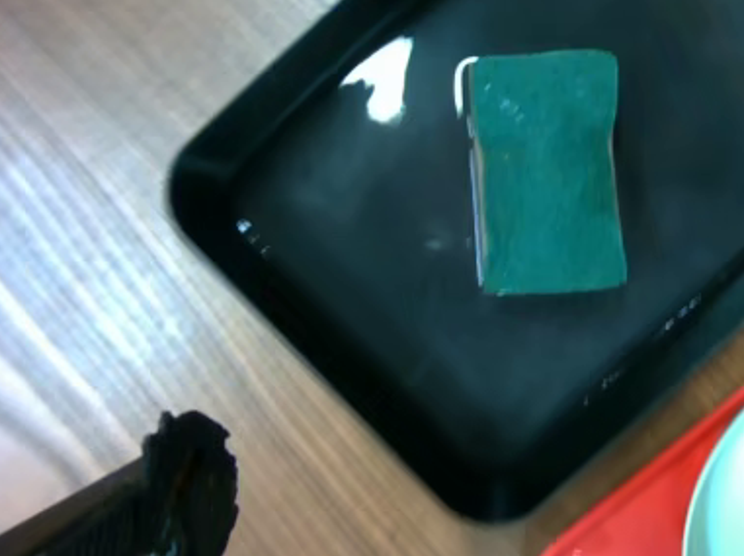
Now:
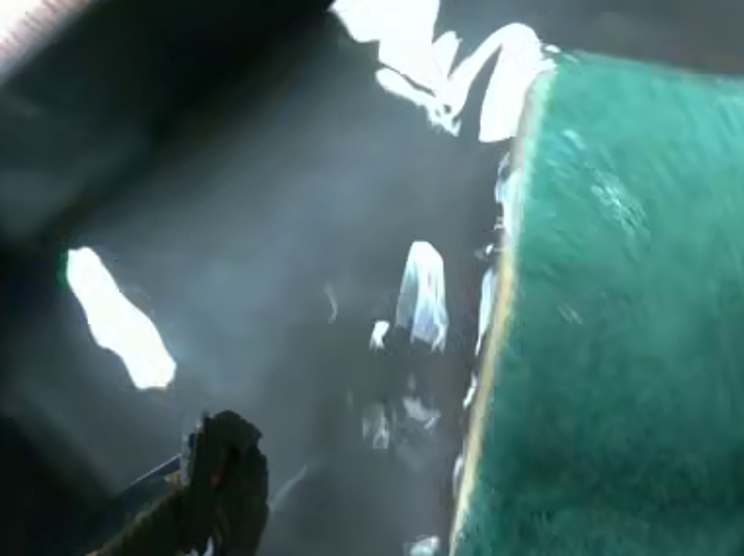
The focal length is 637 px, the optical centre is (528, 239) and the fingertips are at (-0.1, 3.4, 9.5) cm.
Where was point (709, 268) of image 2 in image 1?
[548, 112]
